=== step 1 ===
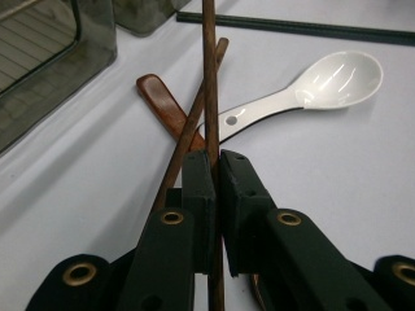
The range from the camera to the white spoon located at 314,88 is 0.192 metres.
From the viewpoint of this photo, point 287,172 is 0.166 metres away.
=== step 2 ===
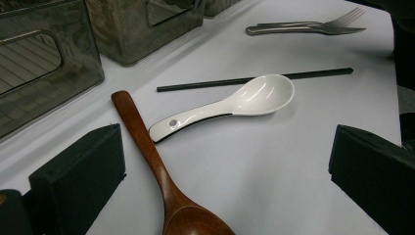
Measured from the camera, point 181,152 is 0.160 metres away.
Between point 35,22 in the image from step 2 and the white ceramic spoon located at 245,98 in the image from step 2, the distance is 0.161 metres.
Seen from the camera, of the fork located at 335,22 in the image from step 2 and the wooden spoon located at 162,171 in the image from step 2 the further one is the fork.
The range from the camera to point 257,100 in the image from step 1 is 0.174 metres.
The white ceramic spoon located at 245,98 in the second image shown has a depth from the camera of 0.195 metres.
